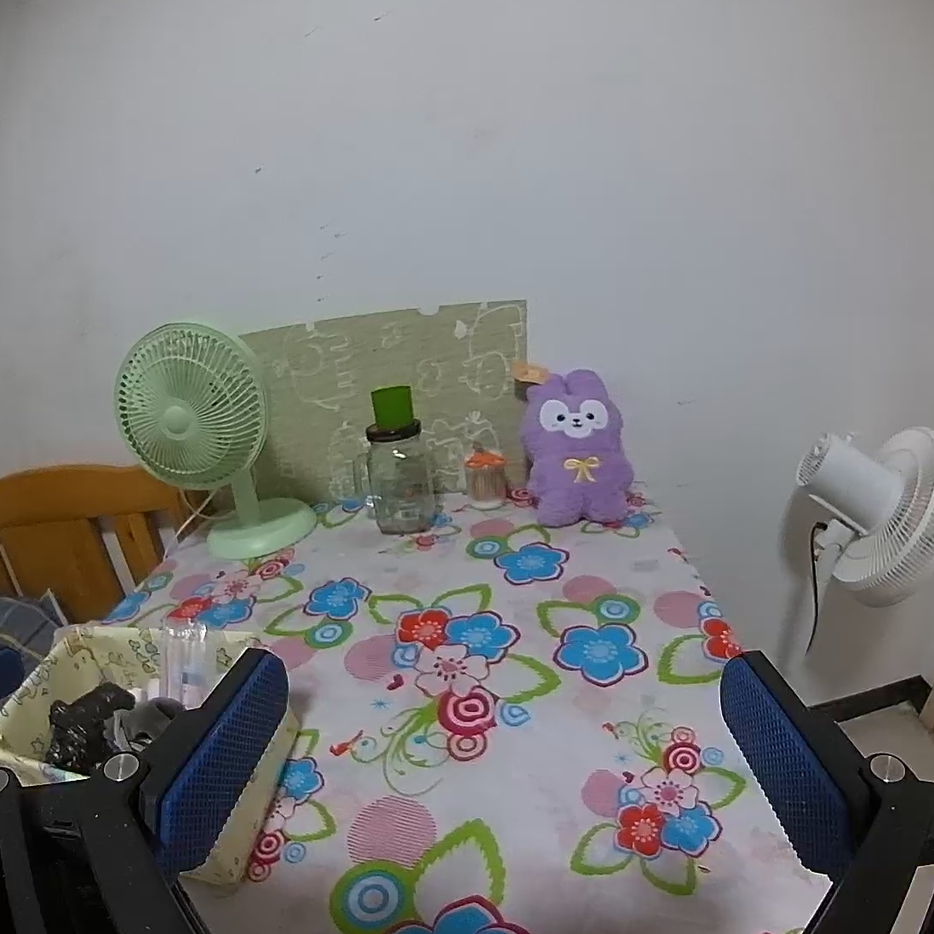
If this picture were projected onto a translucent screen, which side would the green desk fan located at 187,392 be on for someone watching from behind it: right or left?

right

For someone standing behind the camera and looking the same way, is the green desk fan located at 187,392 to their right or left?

left

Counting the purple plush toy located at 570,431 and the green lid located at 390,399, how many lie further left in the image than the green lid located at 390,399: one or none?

none

